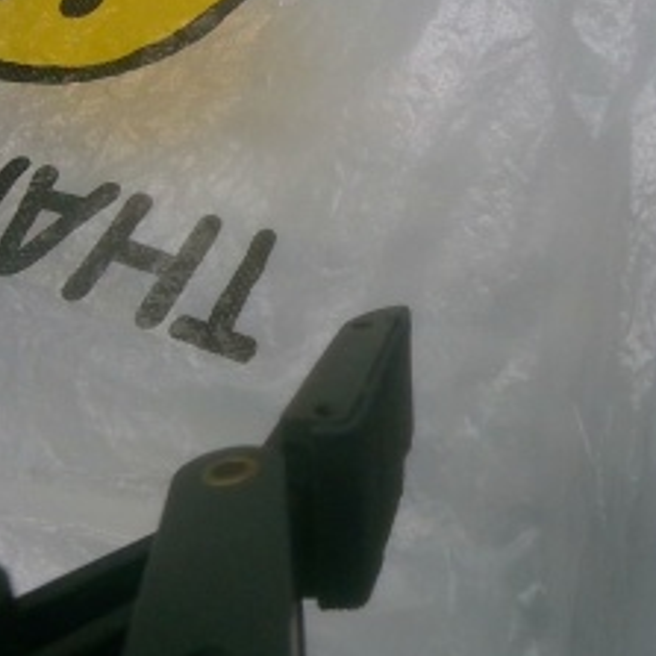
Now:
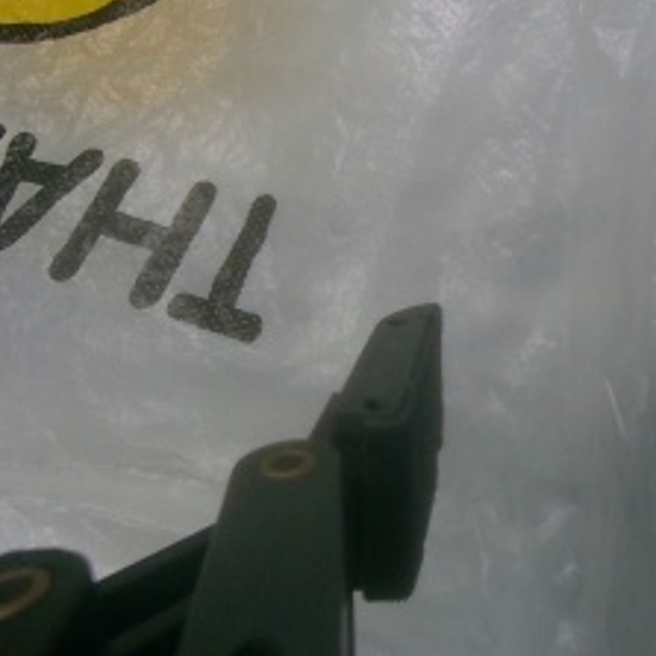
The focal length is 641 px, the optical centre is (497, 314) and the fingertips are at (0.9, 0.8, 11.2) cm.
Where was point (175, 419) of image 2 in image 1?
[166, 434]
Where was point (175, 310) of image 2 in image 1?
[176, 331]
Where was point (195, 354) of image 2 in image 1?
[192, 373]
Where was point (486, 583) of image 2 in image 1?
[453, 600]
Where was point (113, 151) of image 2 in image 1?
[129, 185]
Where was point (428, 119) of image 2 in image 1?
[418, 168]
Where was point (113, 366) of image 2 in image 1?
[113, 382]
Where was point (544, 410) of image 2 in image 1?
[515, 436]
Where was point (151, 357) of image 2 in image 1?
[150, 374]
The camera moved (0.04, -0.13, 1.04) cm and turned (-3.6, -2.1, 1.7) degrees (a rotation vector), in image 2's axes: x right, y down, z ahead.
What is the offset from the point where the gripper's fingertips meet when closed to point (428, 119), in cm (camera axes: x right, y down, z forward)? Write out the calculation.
Match in image 1: (418, 168)
Lens distortion: small
Corrected for the turn = (418, 168) rotated by (3.6, 2.1, -1.7) degrees = (436, 128)
Parallax in y = 128 - 119 = 9 px, too small to triangulate
Estimated depth ≈ 16.0 cm
Right of the camera = (x - centre x) · depth / focal length = (428 - 497) · 16.0 / 641 = -1.7 cm
Down from the camera = (y - centre y) · depth / focal length = (119 - 314) · 16.0 / 641 = -4.9 cm
From the fingertips = (right, down, depth) - fingertips = (-1.7, -4.9, 16.0) - (0.9, 0.8, 11.2) = (-2.6, -5.7, 4.8) cm
If I closed now, would that point be between the fingertips? no
